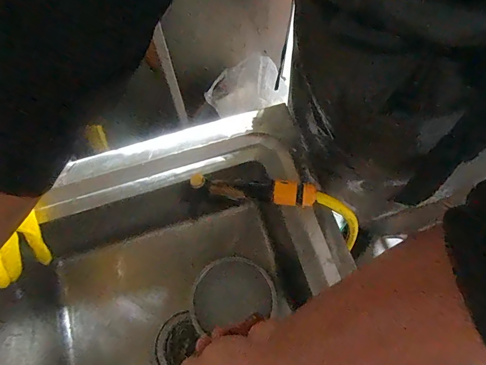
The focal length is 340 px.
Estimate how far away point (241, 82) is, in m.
0.979
